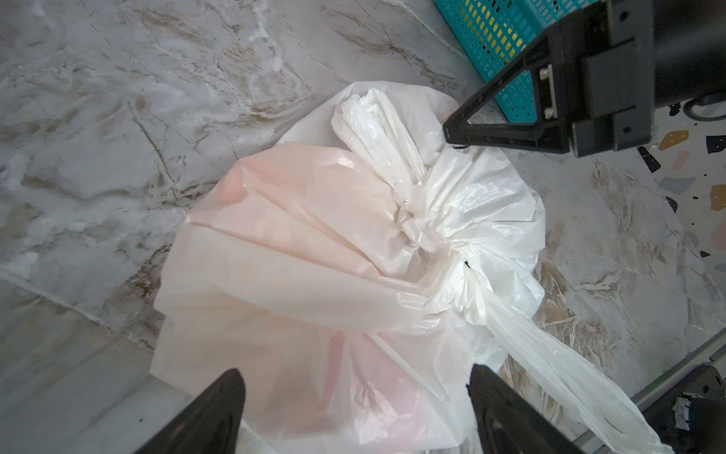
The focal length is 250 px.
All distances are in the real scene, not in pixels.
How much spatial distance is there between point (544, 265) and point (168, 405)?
0.414 m

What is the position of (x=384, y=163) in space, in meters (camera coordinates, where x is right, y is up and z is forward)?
(0.020, 0.054, 0.195)

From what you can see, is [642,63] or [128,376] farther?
[128,376]

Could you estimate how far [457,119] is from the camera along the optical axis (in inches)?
7.44

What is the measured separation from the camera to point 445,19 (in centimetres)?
42.5

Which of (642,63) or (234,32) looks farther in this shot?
(234,32)

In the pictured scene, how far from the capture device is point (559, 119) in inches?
6.01

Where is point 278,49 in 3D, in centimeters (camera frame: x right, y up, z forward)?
(-9.7, 21.6, 30.9)

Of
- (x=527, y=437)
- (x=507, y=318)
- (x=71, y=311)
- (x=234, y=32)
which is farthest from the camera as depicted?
(x=234, y=32)

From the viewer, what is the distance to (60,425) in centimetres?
16.7

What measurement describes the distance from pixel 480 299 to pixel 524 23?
1.134ft

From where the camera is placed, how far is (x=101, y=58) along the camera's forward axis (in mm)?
245

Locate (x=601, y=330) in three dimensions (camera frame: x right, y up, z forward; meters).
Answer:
(0.311, -0.108, 0.326)

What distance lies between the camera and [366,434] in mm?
144

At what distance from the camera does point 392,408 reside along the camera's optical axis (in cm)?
14.6

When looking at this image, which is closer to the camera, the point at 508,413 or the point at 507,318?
the point at 508,413

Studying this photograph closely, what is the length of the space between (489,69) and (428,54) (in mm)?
94

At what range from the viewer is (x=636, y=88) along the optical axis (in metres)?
0.123

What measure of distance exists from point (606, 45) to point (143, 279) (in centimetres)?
32.9

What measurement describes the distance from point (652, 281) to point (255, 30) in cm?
64.5

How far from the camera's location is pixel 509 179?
0.642 ft

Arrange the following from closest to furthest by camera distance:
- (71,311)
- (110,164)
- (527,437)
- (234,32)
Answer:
(527,437), (71,311), (110,164), (234,32)

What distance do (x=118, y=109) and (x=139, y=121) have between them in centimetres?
2.0
